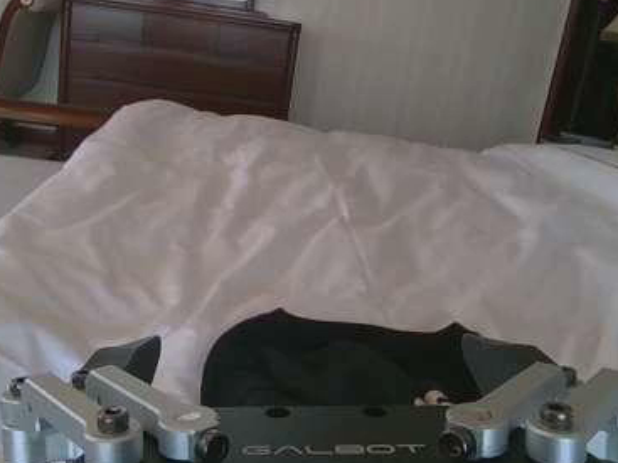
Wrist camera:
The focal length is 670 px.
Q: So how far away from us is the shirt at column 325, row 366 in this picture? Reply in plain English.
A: It's roughly 0.57 m from the lens.
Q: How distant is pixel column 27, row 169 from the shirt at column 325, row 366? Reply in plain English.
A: I get 1.32 m.
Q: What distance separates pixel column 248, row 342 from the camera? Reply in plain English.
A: Roughly 0.59 m.
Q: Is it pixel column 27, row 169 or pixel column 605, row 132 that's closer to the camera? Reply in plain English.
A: Pixel column 27, row 169 is the nearer one.
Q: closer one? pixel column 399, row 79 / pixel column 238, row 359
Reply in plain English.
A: That's pixel column 238, row 359.
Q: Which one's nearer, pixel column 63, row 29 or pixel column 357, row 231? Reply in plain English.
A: Looks like pixel column 357, row 231.
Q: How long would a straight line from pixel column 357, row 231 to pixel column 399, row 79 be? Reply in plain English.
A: That's roughly 2.96 m.
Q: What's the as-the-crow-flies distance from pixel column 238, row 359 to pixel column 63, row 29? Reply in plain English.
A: It's about 2.94 m.
